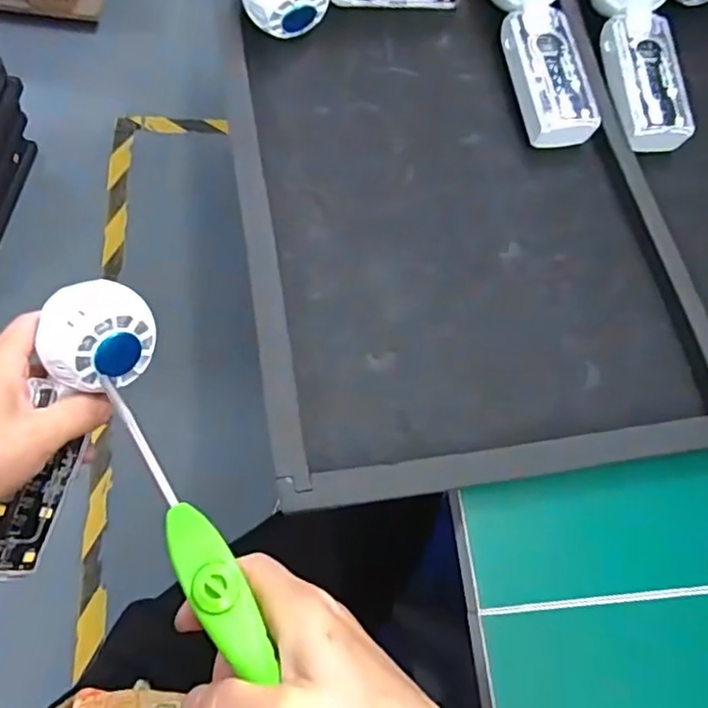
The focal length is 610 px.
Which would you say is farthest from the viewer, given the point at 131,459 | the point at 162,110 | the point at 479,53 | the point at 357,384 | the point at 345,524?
the point at 162,110

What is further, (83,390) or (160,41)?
(160,41)

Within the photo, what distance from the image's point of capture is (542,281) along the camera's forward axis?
0.412 m

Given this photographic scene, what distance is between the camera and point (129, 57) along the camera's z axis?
1403 mm

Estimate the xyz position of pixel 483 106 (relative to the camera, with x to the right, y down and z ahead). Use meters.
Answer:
(0.100, -0.190, 0.464)

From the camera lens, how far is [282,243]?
404 mm

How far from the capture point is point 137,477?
3.557ft

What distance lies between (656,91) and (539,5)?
0.109 meters

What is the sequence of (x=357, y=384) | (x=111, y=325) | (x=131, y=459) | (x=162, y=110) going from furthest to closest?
(x=162, y=110) > (x=131, y=459) > (x=357, y=384) > (x=111, y=325)

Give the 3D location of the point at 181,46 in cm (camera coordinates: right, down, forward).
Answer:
(-43.8, -78.3, 150.6)

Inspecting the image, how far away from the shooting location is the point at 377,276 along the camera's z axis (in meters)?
0.399

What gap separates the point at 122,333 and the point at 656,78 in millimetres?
427

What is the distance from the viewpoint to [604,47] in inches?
18.65

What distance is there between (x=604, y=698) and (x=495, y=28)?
536mm

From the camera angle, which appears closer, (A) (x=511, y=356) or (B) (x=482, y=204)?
(A) (x=511, y=356)

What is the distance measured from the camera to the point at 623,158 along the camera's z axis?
453 millimetres

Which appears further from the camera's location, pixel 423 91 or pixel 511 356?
pixel 423 91

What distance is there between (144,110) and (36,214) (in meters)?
0.353

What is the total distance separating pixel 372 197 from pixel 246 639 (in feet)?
0.948

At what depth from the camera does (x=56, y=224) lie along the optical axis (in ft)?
4.143

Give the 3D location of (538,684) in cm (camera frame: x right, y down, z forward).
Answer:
(15.2, 27.2, 52.2)

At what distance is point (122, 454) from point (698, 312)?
3.104 feet

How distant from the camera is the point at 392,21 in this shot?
0.477 metres
